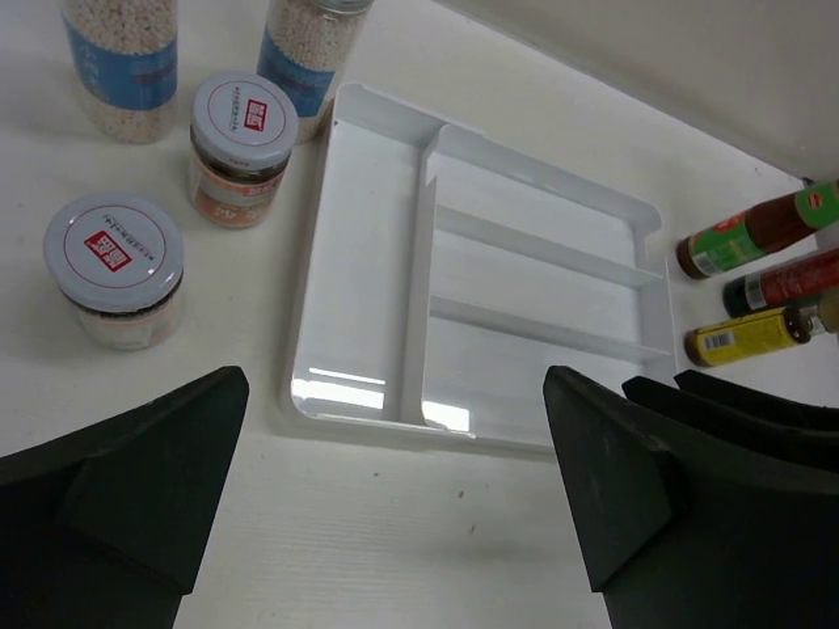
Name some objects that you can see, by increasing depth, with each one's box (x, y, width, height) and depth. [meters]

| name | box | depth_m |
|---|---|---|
| glass jar | [43, 193, 141, 157] | 0.249 |
| glass jar | [59, 0, 118, 143] | 0.284 |
| glass jar | [189, 72, 109, 156] | 0.297 |
| glass jar | [257, 0, 115, 143] | 0.318 |
| white plastic tray | [283, 84, 393, 368] | 0.443 |
| red sauce bottle | [676, 182, 163, 97] | 0.494 |
| yellow bottle | [684, 307, 129, 60] | 0.505 |
| red sauce bottle | [722, 248, 117, 69] | 0.523 |

